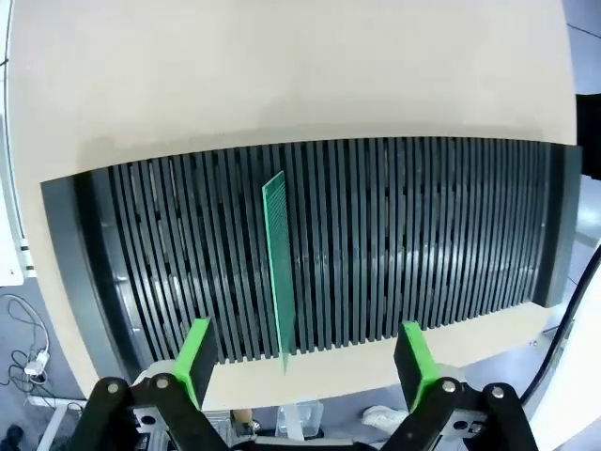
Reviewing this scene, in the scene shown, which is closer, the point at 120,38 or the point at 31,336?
the point at 120,38

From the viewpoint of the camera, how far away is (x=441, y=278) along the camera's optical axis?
0.948 feet

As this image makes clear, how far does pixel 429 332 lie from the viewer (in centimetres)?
32.3

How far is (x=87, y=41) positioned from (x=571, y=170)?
1.499 feet

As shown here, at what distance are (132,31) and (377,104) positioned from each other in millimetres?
208

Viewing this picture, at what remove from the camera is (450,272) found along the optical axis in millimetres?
289

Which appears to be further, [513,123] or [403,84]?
[513,123]

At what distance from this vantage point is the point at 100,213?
0.223m

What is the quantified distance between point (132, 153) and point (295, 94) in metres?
0.135

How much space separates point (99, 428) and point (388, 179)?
0.795 feet

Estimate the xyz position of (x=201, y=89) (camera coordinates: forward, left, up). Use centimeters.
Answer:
(23.2, 7.5, 10.9)

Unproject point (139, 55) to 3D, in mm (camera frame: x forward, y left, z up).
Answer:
(215, 125, 138)

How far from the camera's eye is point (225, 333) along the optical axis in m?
0.267

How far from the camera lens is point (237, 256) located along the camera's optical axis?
0.252 m

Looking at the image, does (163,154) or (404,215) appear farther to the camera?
(404,215)

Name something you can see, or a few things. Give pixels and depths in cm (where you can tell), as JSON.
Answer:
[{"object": "rack", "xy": [394, 244], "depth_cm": 27.1}, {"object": "BCB", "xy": [279, 268]}]

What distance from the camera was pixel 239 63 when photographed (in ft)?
0.758

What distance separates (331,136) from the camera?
0.259m
